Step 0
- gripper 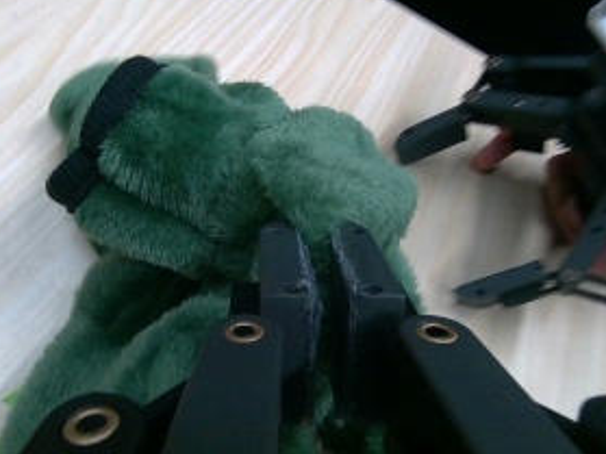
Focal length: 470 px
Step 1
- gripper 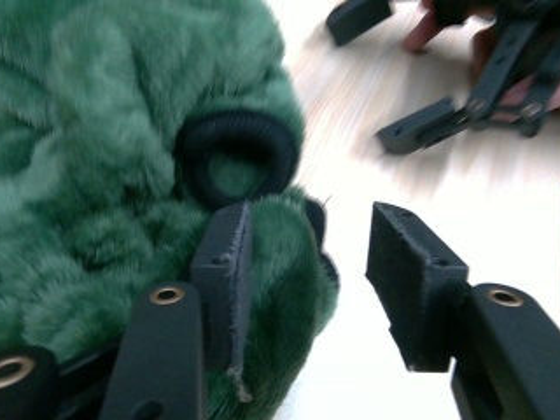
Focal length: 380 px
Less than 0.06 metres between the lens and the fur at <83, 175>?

no

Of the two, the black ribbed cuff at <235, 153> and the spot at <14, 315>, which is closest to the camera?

spot at <14, 315>

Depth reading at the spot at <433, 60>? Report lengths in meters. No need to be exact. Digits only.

0.26

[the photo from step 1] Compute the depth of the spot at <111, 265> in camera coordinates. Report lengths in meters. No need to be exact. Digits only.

0.11

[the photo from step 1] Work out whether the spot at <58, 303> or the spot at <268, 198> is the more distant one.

spot at <268, 198>

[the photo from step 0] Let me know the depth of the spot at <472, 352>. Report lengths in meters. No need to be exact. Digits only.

0.07

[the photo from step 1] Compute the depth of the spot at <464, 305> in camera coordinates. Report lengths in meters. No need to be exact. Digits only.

0.07

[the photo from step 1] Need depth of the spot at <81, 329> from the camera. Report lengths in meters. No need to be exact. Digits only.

0.09

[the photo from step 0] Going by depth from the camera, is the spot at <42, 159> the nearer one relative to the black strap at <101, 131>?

no

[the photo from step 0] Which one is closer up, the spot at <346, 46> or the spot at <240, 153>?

spot at <240, 153>

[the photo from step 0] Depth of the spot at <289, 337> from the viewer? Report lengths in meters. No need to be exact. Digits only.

0.08

